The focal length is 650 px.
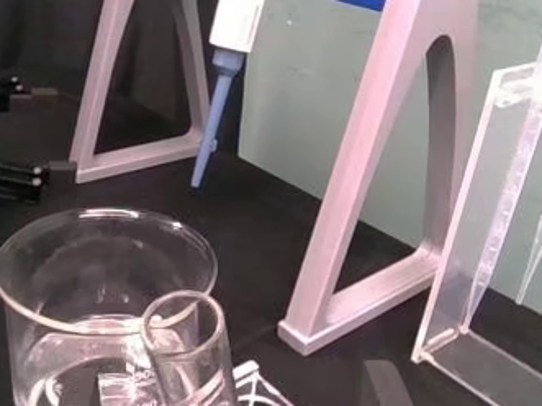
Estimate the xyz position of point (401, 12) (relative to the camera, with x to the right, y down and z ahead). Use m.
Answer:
(0.068, -0.101, 0.348)

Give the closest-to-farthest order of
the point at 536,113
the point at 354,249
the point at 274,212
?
the point at 536,113
the point at 354,249
the point at 274,212

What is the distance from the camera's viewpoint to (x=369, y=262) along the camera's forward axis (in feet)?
1.689

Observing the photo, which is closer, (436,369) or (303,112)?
(436,369)

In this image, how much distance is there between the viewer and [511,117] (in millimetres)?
347

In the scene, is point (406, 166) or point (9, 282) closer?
point (9, 282)

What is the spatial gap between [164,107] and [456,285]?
2.206ft

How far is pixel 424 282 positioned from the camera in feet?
1.589

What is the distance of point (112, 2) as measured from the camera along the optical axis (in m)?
0.534

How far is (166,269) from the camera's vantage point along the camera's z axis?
0.313 m

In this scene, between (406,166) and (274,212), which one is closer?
(274,212)

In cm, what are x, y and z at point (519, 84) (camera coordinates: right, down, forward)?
(12.5, -6.1, 34.6)

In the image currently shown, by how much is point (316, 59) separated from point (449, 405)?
2.063ft

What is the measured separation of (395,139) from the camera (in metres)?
0.892

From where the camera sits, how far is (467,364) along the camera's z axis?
41.4 cm

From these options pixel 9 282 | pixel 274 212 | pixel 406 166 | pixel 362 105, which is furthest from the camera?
pixel 406 166

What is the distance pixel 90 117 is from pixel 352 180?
28.3 centimetres

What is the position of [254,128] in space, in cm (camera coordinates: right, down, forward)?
(-2.9, -12.3, 106.2)

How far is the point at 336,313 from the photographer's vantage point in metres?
0.432

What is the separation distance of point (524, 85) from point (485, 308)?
0.615 ft

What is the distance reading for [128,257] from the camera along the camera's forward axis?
0.313 meters

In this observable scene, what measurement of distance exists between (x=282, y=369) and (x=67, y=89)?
1.782 feet

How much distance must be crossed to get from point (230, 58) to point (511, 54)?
43.6cm
